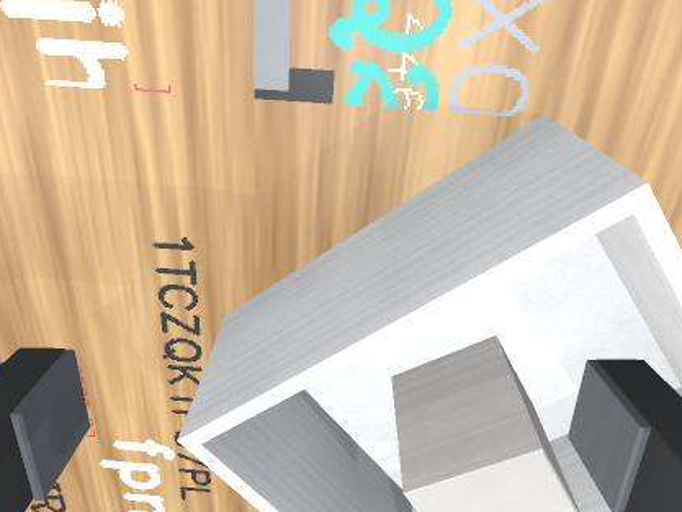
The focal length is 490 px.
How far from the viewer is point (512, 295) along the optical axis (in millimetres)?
142

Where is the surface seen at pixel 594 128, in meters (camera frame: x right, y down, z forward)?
(0.062, -0.031, 0.122)

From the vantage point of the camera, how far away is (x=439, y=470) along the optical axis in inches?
4.81

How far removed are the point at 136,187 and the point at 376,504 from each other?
0.123 meters

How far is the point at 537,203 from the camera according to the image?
0.307ft

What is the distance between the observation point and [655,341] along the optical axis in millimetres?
149

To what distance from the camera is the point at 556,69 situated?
11.5 centimetres

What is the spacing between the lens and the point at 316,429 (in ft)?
0.508

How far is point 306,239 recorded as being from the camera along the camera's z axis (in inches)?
5.44

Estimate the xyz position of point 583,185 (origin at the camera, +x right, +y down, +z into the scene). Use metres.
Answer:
(0.043, -0.013, 0.089)

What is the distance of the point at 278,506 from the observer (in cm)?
12.2

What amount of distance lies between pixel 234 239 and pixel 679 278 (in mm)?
102

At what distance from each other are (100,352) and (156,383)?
21mm
